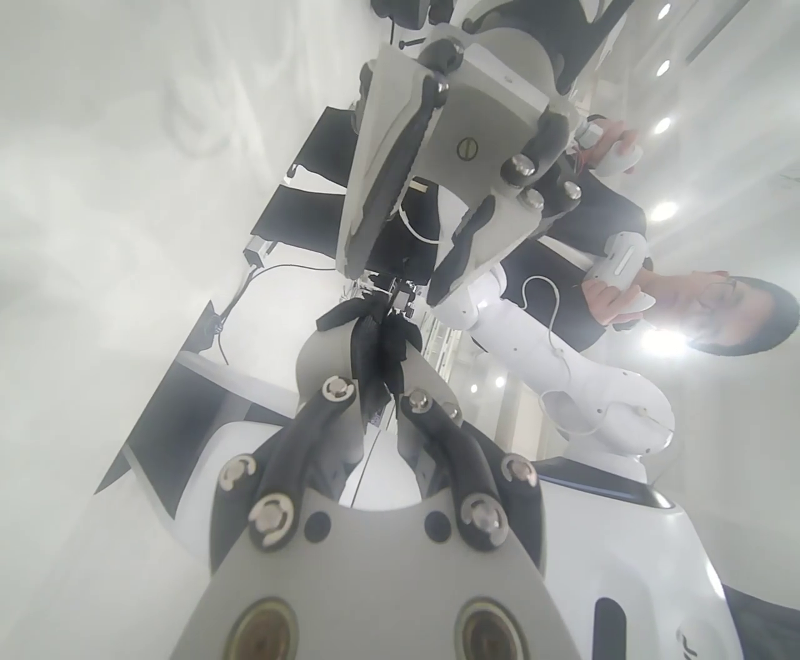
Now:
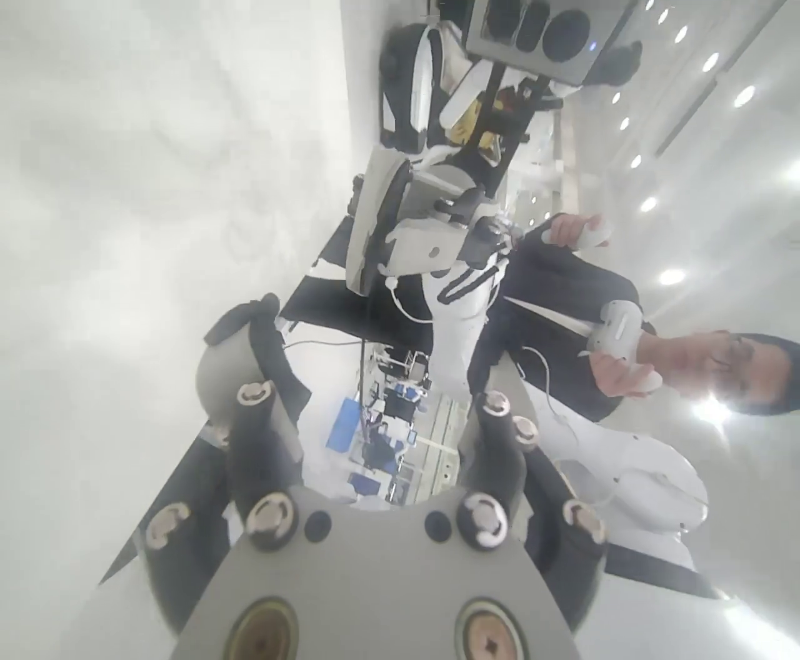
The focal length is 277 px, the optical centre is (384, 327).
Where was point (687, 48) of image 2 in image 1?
out of view
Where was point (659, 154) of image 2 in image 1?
[689, 60]
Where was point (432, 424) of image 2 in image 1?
hidden
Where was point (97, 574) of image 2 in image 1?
[76, 507]
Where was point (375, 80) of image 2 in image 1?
out of view
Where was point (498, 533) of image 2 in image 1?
on the gripper
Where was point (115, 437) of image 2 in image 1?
[57, 377]
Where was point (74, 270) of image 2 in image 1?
out of view
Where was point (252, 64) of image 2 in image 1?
out of view
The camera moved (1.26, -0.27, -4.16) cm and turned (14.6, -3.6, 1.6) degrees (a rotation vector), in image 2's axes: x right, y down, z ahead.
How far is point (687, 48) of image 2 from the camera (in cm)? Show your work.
In image 1: out of view, so can't triangulate
Depth ≈ 380.1 cm
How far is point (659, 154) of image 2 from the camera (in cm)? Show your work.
In image 1: (689, 60)
Lens distortion: small
Corrected for the turn = (689, 60) rotated by (-14.6, 3.6, -1.6) degrees = (661, 153)
Disparity in x = 661 - 659 = 2 px, too small to triangulate
Depth ≈ 419.5 cm
